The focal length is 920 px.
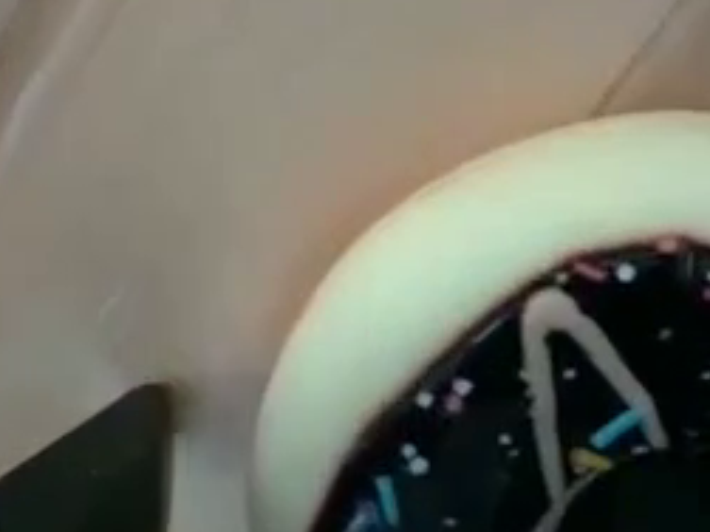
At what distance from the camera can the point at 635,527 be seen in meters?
0.09

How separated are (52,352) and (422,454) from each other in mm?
47

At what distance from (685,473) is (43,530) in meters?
0.06

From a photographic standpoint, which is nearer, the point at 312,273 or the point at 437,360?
the point at 437,360

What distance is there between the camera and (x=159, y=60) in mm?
94

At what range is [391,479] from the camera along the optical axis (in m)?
0.08

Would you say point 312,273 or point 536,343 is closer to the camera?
point 536,343

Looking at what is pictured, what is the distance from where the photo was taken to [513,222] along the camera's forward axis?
0.274ft

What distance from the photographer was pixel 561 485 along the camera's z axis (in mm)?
86

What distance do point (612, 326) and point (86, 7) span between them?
0.06 m

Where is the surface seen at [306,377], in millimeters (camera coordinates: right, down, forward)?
(-5, 11, 89)

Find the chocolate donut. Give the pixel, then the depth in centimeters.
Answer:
(663, 420), 8.4 centimeters

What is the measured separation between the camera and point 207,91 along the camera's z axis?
0.10 metres

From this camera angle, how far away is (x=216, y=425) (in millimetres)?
111

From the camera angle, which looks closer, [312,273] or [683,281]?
[683,281]

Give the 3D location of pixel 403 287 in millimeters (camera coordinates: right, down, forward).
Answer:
(4, 2, 85)

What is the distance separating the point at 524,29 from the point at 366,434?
0.04 m

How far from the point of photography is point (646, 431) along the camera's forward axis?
8.5 centimetres
